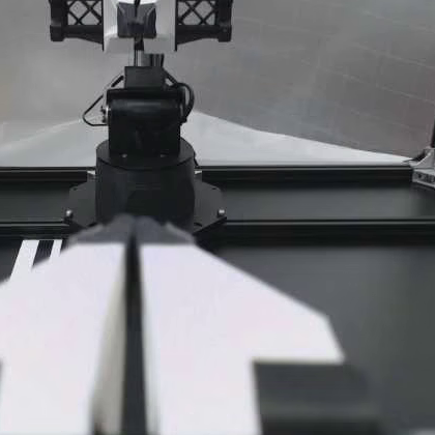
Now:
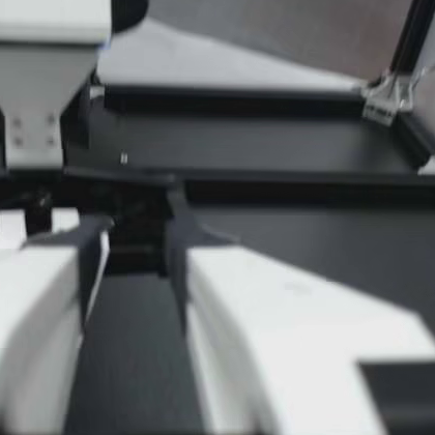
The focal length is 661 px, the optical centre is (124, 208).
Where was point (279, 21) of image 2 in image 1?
[337, 116]
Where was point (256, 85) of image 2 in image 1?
[322, 165]
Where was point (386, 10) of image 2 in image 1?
[424, 101]
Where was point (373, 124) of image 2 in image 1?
[421, 187]
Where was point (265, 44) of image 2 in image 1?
[328, 135]
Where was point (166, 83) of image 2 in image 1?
[250, 166]
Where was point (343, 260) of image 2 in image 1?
[397, 272]
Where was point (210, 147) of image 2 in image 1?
[288, 206]
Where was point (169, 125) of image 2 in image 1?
[254, 194]
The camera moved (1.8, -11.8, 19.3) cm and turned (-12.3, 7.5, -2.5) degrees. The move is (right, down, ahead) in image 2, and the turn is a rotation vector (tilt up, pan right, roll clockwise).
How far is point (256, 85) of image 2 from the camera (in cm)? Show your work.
Same point in image 1: (322, 165)
Lens distortion: small
Without the rotation = (322, 165) rotated by (12.3, -7.5, 2.5) degrees = (241, 29)
Parallax in y = 29 - 85 = -56 px
Pixels from centre = 29 - 208 = -179 px
Depth = (focal length * move down - pixels from centre * move ahead) / parallax = (661 * (-11.8) - (-179) * 19.3) / (-56) = (-7799.8 - (-3454.7)) / (-56) = -4345.1 / (-56) = 77.6 cm
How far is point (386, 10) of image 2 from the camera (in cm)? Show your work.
Same point in image 1: (424, 101)
Lens distortion: small
Without the rotation = (424, 101) rotated by (12.3, -7.5, 2.5) degrees = (346, -31)
Parallax in y = -31 - 10 = -41 px
Pixels from centre = -31 - 208 = -239 px
Depth = (focal length * move down - pixels from centre * move ahead) / parallax = (661 * (-11.8) - (-239) * 19.3) / (-41) = (-7799.8 - (-4612.7)) / (-41) = -3187.1 / (-41) = 77.7 cm
